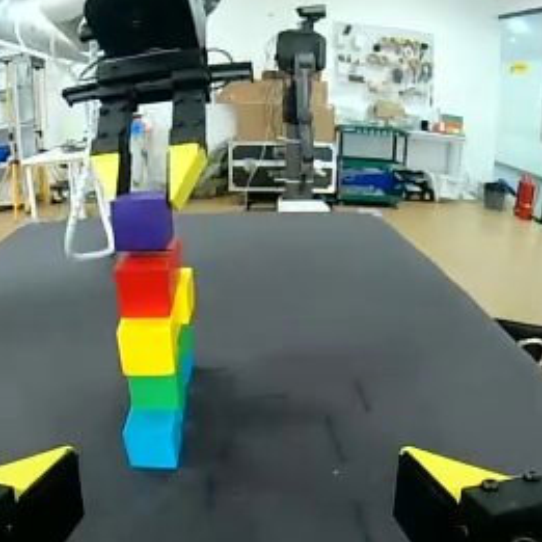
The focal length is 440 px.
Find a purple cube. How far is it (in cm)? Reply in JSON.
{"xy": [142, 217], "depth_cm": 23.7}
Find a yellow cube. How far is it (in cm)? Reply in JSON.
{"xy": [146, 341], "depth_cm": 24.2}
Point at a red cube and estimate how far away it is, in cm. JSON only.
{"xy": [146, 275], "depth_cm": 23.5}
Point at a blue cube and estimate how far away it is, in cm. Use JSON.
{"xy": [150, 430], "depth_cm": 24.7}
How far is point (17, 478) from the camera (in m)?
0.077
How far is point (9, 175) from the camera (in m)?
3.878
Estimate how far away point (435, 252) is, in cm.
287.0
